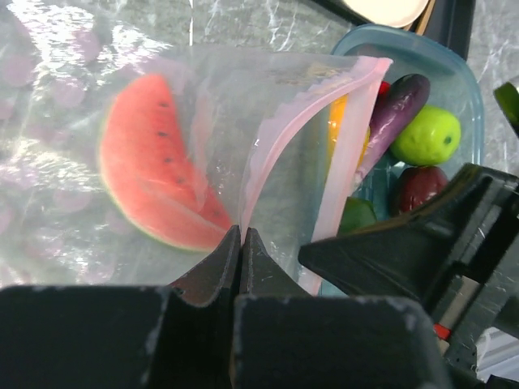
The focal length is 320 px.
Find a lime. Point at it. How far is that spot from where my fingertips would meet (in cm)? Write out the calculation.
Where the fingertips would meet: at (245, 234), depth ~ 14.9 cm
Lime: at (427, 142), depth ~ 36.8 cm
Ahead = object depth - fingertip depth = 36.8 - 14.9 = 21.9 cm
Right of the fingertips ~ 20.4 cm
Down from the fingertips ~ -8.1 cm
Total distance = sqrt(ahead**2 + right**2 + down**2) = sqrt(21.9**2 + 20.4**2 + (-8.1)**2) = 31.0 cm
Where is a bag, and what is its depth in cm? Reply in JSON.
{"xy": [134, 134], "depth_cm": 28.8}
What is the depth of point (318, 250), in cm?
20.8
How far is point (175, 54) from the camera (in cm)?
30.8
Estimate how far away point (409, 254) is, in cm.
18.0
